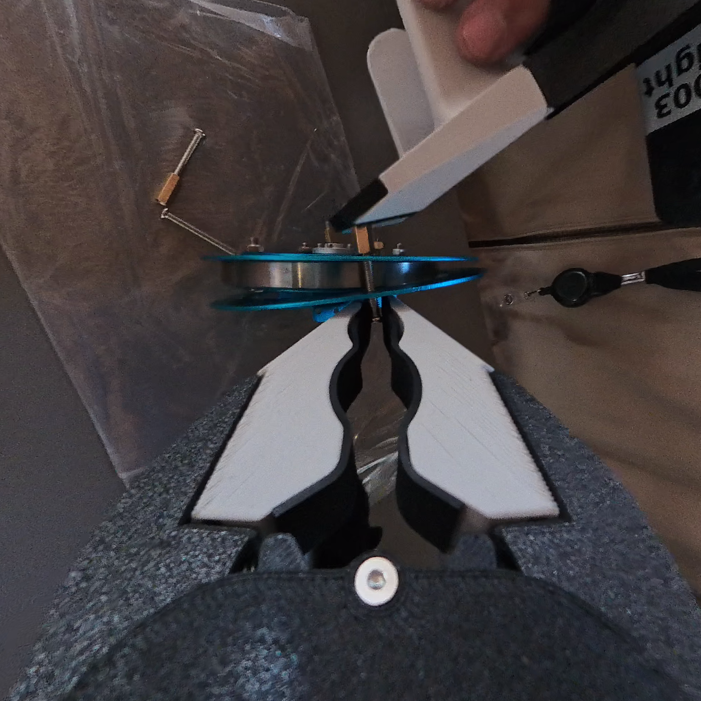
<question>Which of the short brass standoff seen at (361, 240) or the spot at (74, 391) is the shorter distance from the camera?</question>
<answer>the short brass standoff seen at (361, 240)</answer>
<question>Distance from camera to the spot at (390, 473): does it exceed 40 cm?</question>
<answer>nope</answer>
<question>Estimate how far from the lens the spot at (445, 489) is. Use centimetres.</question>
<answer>7 cm</answer>
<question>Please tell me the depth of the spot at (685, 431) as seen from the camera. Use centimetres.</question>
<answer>25 cm</answer>
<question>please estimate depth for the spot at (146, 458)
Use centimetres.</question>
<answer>20 cm</answer>
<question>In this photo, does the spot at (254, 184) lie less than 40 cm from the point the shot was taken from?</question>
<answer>yep</answer>
